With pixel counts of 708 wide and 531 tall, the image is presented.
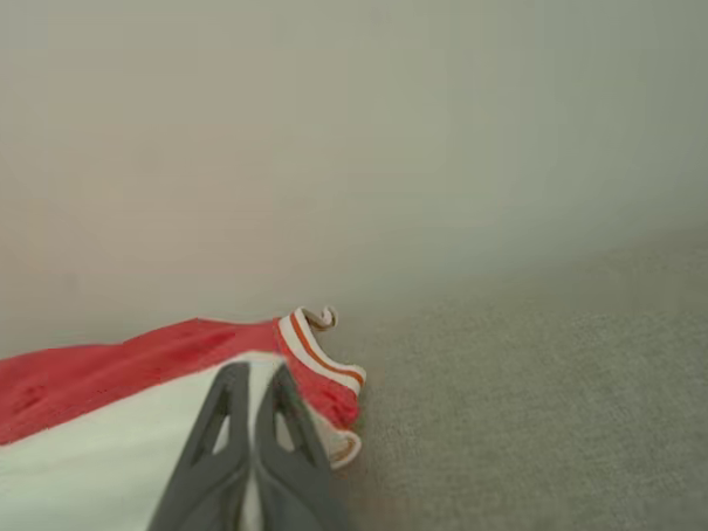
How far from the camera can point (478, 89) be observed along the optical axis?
1.261 feet

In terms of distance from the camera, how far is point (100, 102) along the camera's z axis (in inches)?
13.92

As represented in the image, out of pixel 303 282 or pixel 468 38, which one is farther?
pixel 303 282

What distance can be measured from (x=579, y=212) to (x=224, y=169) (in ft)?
0.819

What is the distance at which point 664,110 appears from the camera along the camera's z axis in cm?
40.8

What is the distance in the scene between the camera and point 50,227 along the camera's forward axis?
1.284ft

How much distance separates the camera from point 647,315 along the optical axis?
0.244m

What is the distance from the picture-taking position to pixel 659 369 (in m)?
0.217

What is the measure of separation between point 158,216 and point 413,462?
0.275 meters

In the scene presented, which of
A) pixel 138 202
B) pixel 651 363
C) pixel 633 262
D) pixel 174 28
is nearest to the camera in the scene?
pixel 651 363

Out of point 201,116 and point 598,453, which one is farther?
point 201,116

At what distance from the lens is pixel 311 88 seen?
369mm

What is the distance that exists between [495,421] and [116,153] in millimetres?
292

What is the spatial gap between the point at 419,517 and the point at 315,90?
10.62 inches

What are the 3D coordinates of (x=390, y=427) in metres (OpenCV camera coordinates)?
(0.014, 0.061, 0.216)

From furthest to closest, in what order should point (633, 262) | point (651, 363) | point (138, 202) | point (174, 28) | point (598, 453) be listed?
point (138, 202)
point (174, 28)
point (633, 262)
point (651, 363)
point (598, 453)

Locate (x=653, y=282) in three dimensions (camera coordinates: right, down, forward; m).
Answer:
(0.125, 0.008, 0.262)

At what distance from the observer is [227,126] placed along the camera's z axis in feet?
1.226

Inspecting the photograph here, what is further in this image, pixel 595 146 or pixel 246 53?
pixel 595 146

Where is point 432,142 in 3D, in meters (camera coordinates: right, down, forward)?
(0.048, -0.077, 0.398)

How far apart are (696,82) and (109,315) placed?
0.428 m

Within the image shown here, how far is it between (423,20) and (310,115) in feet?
0.265

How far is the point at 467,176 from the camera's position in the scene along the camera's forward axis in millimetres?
414
